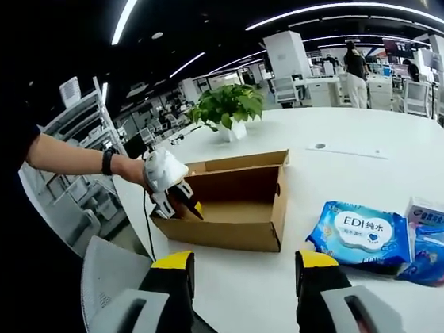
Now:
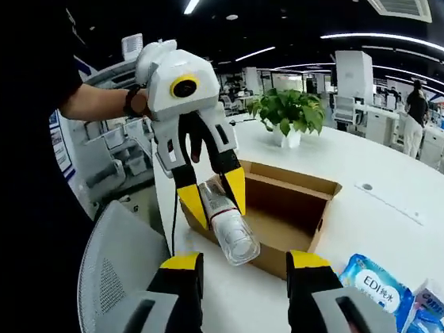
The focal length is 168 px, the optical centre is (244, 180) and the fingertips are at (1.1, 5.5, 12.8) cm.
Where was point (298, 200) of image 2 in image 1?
[252, 177]
